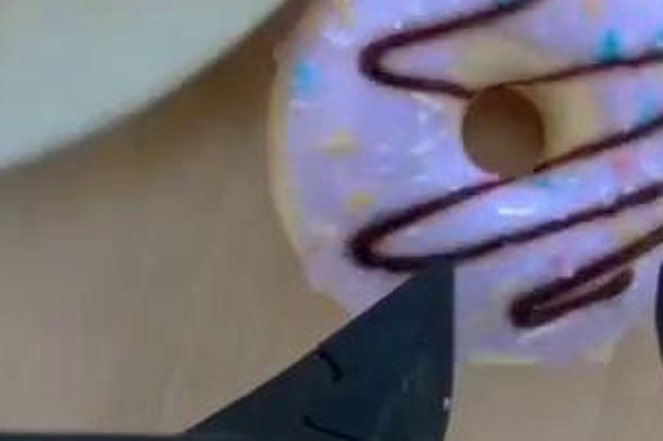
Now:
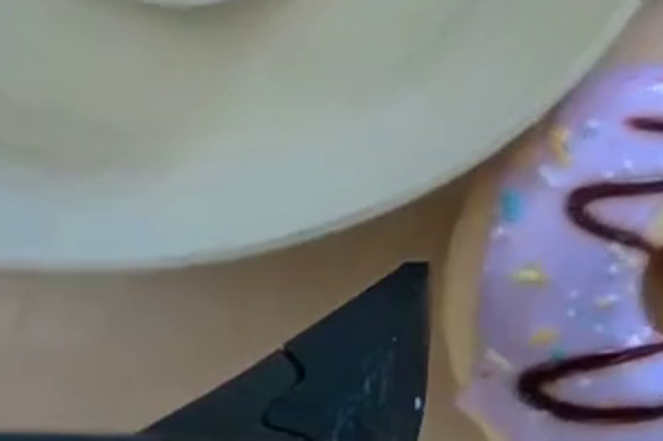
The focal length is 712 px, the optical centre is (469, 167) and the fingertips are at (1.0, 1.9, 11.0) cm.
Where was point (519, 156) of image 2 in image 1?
[304, 24]
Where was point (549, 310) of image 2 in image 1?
[363, 170]
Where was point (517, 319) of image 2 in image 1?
[332, 185]
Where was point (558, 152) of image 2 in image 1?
[342, 11]
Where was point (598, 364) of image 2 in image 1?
[424, 213]
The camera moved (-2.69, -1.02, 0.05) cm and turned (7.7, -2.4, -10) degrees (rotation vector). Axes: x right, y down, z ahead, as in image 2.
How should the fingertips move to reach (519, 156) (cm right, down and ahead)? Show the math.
Same point in image 1: (304, 24)
Lens distortion: small
Corrected for the turn = (304, 24) rotated by (-7.7, 2.4, 10) degrees = (356, 99)
Parallax in x = 356 - 519 = -163 px
Pixels from centre = 356 - 469 = -113 px
Depth = (focal length * move right - pixels from centre * move ahead) / parallax = (712 * (-2.69) - (-113) * 0.05) / (-163) = (-1915.28 - (-5.65)) / (-163) = -1909.63 / (-163) = 11.7 cm
Right of the camera = (x - centre x) * depth / focal length = (519 - 469) * 11.7 / 712 = 0.8 cm
Down from the camera = (y - centre y) * depth / focal length = (156 - 167) * 11.7 / 712 = -0.2 cm
Offset = (right, down, depth) - fingertips = (0.8, -0.2, 11.7) - (1.0, 1.9, 11.0) = (-0.2, -2.1, 0.7) cm
Would the fingertips close on that exact spot? maybe
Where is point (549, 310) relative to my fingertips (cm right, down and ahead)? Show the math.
Same point in image 1: (363, 170)
Lens distortion: small
Corrected for the turn = (363, 170) rotated by (-7.7, 2.4, 10) degrees = (385, 250)
Parallax in x = 385 - 549 = -164 px
Pixels from centre = 385 - 469 = -84 px
Depth = (focal length * move right - pixels from centre * move ahead) / parallax = (712 * (-2.69) - (-84) * 0.05) / (-164) = (-1915.28 - (-4.2)) / (-164) = -1911.08 / (-164) = 11.7 cm
Right of the camera = (x - centre x) * depth / focal length = (549 - 469) * 11.7 / 712 = 1.3 cm
Down from the camera = (y - centre y) * depth / focal length = (310 - 167) * 11.7 / 712 = 2.3 cm
Offset = (right, down, depth) - fingertips = (1.3, 2.3, 11.7) - (1.0, 1.9, 11.0) = (0.3, 0.4, 0.7) cm
Would the fingertips close on that exact spot? maybe
